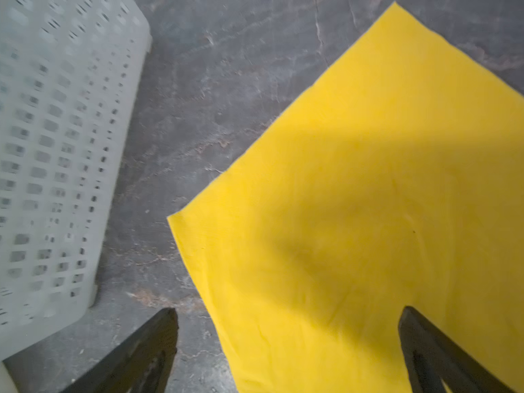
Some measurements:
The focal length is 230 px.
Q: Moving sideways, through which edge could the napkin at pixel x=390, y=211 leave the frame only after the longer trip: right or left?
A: Left.
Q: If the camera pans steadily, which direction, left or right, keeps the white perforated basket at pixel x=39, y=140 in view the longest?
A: Left.
